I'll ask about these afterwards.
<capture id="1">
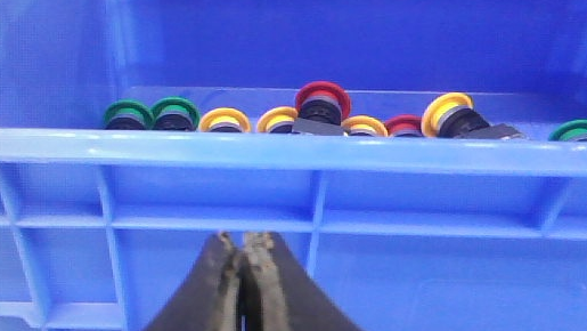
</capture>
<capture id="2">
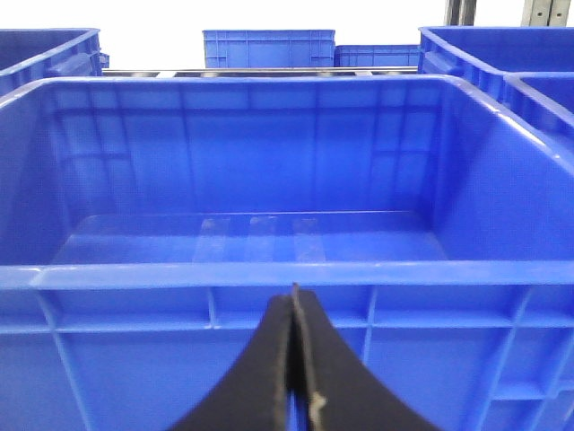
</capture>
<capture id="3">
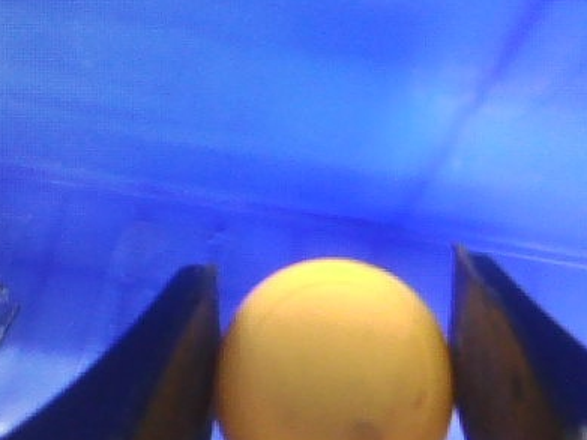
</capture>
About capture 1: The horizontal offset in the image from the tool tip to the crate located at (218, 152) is 0.2 inches left.
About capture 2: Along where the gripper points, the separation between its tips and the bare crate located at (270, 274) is 1.9 inches.
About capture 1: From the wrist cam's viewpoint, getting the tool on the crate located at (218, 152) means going up.
